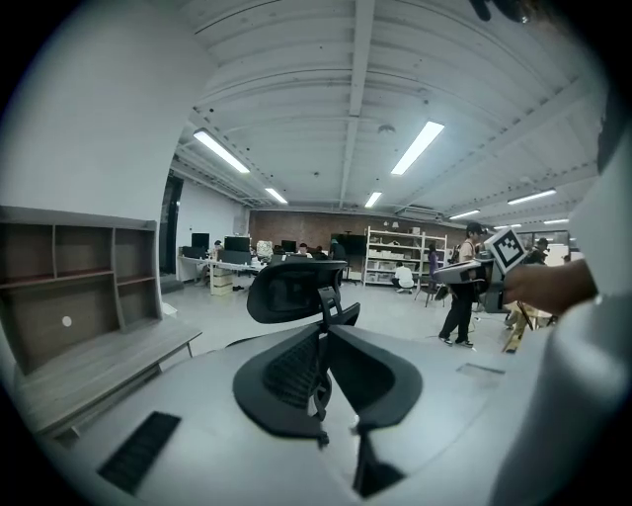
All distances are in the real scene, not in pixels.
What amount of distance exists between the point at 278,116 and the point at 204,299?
3.478m

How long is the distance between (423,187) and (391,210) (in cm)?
177.8

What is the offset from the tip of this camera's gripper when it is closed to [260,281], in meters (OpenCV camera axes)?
(-0.159, 0.022, 0.261)

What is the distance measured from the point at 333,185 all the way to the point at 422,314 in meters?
3.858

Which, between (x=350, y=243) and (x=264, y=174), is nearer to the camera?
(x=264, y=174)

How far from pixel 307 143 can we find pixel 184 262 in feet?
13.684

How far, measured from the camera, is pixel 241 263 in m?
2.789

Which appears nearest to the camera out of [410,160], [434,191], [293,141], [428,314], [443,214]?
[410,160]

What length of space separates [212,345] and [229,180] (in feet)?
12.021

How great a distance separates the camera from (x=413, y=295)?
158.35 inches

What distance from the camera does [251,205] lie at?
17.314ft

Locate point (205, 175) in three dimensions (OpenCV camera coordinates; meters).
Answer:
(-3.077, -2.104, 3.262)

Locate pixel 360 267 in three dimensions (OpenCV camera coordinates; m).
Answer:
(1.549, 0.554, 5.305)

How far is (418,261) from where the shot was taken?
4756mm

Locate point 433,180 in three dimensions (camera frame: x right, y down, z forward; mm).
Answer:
(2646, -1660, 2759)

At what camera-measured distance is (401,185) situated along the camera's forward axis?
336.3cm

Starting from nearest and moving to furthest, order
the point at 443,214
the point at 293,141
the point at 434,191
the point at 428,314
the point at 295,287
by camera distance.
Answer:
the point at 295,287
the point at 293,141
the point at 428,314
the point at 434,191
the point at 443,214

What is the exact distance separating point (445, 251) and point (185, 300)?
787.5 cm

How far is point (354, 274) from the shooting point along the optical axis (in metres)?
5.326

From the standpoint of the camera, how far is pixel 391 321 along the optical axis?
2.442 metres

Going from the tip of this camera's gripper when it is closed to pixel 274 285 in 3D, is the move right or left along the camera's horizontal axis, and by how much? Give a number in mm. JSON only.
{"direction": "left", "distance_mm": 125}

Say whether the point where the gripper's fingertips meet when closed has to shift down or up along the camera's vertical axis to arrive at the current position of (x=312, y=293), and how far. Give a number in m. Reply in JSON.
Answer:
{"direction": "down", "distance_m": 0.066}

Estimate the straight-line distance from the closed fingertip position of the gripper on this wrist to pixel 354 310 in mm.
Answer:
492

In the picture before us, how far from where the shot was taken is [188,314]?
1.861 meters

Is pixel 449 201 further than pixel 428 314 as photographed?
Yes

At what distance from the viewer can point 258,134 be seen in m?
1.969

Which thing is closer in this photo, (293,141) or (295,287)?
(295,287)
